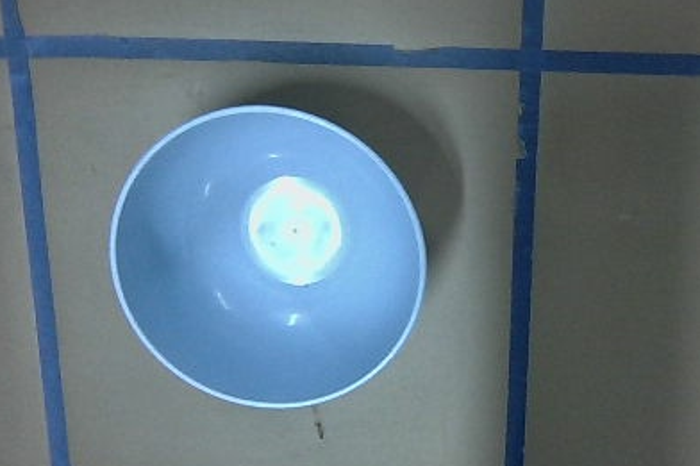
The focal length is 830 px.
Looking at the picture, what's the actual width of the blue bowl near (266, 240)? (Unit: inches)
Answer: I'd estimate 5.3in.
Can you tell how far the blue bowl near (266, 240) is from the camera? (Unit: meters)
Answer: About 0.408m from the camera.
